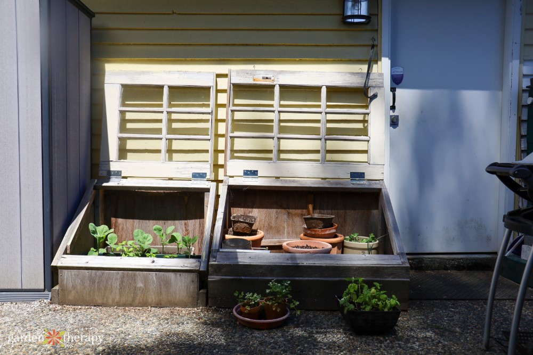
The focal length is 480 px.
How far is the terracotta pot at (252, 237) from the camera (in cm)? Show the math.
Edge pixels: (227, 230), (261, 241)
Actual span ≈ 28.8 cm
Apparent span = sqrt((261 - 227)^2 + (241 - 230)^2) = 36 px
Distance = focal length * actual span / apparent span = 480 * 28.8 / 36 = 384.0 cm
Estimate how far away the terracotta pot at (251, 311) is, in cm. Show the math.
Edge pixels: (239, 309), (262, 309)
Actual span ≈ 14.0 cm
Apparent span = 262 - 239 = 23 px
Distance = focal length * actual span / apparent span = 480 * 14.0 / 23 = 292.2 cm
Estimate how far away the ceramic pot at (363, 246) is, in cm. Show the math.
Edge pixels: (343, 245), (379, 245)
Actual span ≈ 28.6 cm
Apparent span = 379 - 343 = 36 px
Distance = focal length * actual span / apparent span = 480 * 28.6 / 36 = 381.3 cm
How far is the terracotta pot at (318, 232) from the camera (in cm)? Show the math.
Edge pixels: (303, 231), (337, 229)
Actual span ≈ 27.5 cm
Apparent span = sqrt((337 - 303)^2 + (231 - 229)^2) = 34 px
Distance = focal length * actual span / apparent span = 480 * 27.5 / 34 = 388.2 cm
